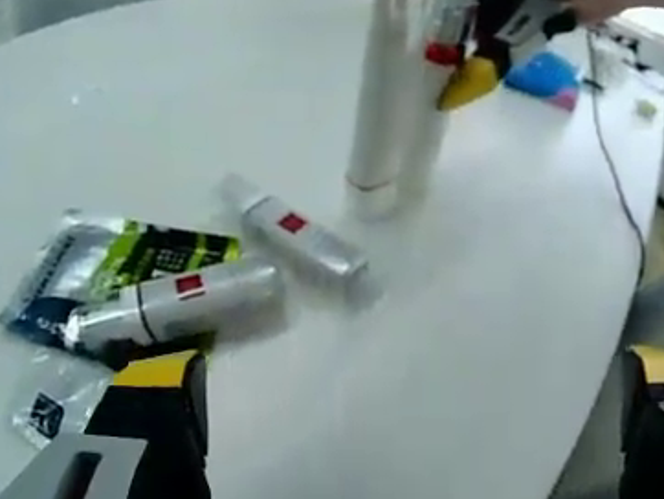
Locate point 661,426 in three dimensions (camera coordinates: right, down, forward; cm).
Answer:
(7.2, 4.6, 5.9)

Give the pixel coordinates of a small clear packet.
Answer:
(52, 419)

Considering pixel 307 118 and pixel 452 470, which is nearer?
pixel 452 470

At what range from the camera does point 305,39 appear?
597 millimetres

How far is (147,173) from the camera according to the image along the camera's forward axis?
12.20 inches

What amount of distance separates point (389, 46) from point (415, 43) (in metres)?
0.021

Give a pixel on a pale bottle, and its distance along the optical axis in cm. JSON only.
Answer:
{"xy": [424, 138], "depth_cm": 27.9}

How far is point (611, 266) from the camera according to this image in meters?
0.275

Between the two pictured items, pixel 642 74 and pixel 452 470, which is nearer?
pixel 452 470

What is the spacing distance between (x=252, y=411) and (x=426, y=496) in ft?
0.314

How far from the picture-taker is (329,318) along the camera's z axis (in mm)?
233

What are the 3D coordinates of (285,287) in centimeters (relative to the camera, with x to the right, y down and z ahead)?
(-3.0, 2.4, 24.6)

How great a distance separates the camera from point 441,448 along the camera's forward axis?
178 millimetres

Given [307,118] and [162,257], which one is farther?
[307,118]

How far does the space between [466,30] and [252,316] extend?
241 millimetres

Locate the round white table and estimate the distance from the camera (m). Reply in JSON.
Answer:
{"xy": [143, 87], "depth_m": 0.426}

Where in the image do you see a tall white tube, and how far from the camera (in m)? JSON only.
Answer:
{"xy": [376, 98], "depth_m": 0.220}

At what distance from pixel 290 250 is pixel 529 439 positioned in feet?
0.585

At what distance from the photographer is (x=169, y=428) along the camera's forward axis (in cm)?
7.8

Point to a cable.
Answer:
[613, 169]

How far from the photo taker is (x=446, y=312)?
240 millimetres

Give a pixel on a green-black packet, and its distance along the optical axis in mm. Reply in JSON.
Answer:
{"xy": [116, 268], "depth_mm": 234}

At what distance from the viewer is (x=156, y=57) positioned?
1.636 ft
